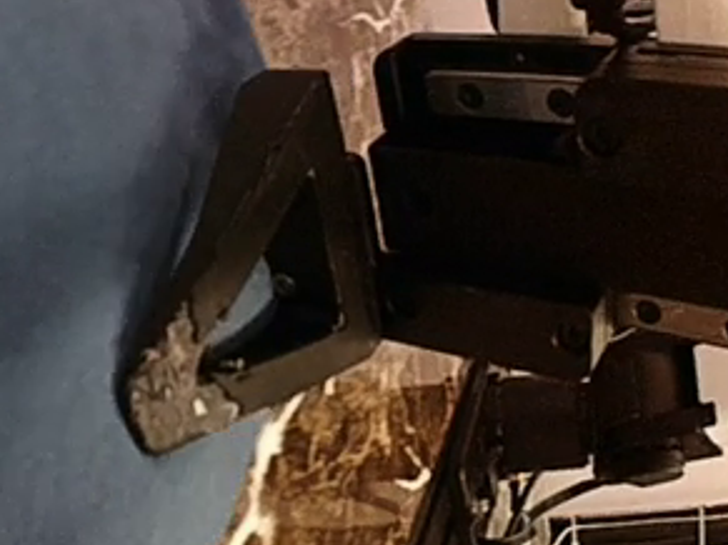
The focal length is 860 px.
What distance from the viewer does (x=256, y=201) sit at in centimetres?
16.0

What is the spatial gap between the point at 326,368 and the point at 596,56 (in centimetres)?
8.6

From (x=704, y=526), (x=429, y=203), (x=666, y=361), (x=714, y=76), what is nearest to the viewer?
(x=714, y=76)

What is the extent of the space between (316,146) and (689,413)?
0.364 metres

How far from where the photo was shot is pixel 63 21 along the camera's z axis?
144 mm

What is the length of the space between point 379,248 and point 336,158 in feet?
0.088

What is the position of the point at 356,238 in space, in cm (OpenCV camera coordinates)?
(-0.2, -0.7, 18.6)

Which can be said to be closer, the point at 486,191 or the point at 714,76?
the point at 714,76

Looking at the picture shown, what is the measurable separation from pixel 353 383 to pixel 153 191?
0.187 metres

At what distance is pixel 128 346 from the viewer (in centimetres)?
14.8

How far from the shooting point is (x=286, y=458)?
267 millimetres

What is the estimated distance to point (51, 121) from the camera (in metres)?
0.137

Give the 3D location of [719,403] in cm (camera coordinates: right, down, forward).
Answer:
(20.4, 7.1, 46.0)

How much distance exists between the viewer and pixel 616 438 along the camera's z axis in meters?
0.484

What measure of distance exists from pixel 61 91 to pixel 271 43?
0.562 ft

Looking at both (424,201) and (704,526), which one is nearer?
(424,201)

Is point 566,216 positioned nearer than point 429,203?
Yes

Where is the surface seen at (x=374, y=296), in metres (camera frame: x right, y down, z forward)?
(0.002, 0.005, 0.194)

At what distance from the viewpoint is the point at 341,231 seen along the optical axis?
0.182 m

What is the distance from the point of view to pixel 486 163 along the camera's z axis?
0.168 m

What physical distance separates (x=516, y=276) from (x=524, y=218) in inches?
0.53

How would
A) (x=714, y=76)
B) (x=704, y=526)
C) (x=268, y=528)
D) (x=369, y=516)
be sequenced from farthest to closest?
(x=704, y=526) → (x=369, y=516) → (x=268, y=528) → (x=714, y=76)

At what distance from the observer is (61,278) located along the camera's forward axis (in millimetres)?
134
